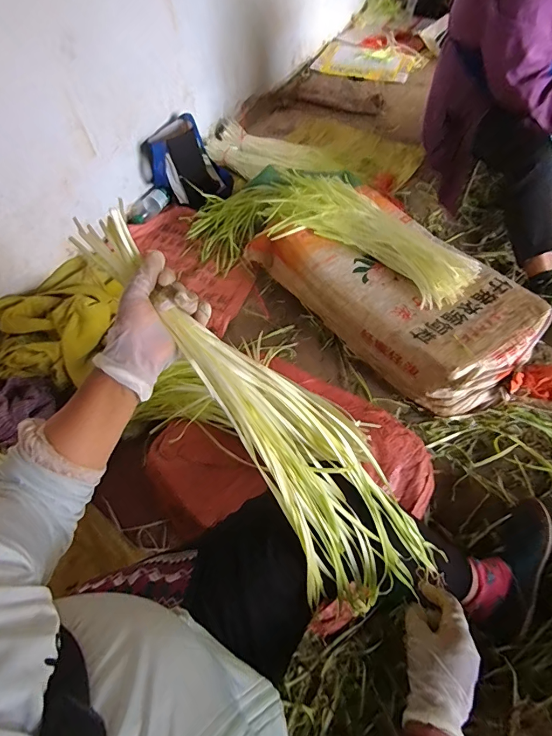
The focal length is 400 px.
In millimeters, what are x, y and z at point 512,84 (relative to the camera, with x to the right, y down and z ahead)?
(554, -665, 944)

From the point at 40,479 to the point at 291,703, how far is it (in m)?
0.509

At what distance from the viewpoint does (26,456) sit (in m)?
0.389

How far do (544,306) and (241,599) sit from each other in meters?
0.830

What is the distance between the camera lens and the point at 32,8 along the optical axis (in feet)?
2.901

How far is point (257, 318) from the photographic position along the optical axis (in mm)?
1105

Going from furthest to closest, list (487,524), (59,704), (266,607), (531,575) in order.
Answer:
(487,524), (531,575), (266,607), (59,704)

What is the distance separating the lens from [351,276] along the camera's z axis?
983 mm

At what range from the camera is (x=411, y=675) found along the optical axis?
0.420 m

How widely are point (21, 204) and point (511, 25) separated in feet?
4.008

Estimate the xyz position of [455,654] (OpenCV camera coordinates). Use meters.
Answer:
(0.188, 0.299, 0.421)

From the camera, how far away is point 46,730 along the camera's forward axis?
0.184 metres

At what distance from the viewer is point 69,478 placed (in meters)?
0.400

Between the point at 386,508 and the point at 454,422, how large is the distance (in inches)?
17.25

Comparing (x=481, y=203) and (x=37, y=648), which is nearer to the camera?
(x=37, y=648)

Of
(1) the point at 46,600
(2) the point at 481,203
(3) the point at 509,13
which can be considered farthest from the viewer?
(2) the point at 481,203

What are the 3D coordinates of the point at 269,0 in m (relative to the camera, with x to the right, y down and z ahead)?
(-0.025, -1.471, 1.611)

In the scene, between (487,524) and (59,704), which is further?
(487,524)

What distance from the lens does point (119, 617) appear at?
0.963 feet

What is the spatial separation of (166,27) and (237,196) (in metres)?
0.547

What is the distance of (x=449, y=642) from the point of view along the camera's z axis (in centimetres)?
42.4

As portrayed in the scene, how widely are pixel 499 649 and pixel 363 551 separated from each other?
13.91 inches

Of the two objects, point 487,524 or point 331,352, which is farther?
point 331,352
